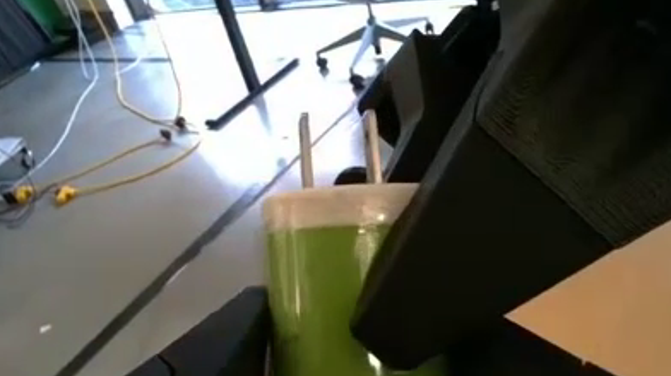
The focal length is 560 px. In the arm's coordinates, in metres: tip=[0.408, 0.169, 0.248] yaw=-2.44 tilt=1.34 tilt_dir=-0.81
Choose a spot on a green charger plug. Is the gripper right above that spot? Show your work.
Green charger plug: pixel (320, 305)
Where the gripper would land: (350, 312)
Gap right in the image ≈ -0.003 m
Gap up in the image ≈ -0.013 m
Image right, in the arm's axes = (cos(yaw), sin(yaw)) = (cos(-2.44), sin(-2.44)) = (-0.764, -0.645)
Image up, in the arm's axes = (-sin(yaw), cos(yaw)) = (0.645, -0.764)
Move = gap right × image right + gap up × image up = -0.003 × (-0.764, -0.645) + (-0.013) × (0.645, -0.764) = (-0.006, 0.012) m
Target = tip + move = (0.408, 0.169) + (-0.006, 0.012) = (0.402, 0.181) m
Distance to move = √((-0.006)² + 0.012²) = 0.013 m
Lined up (within 0.02 m)? 0.013 < 0.02, so yes
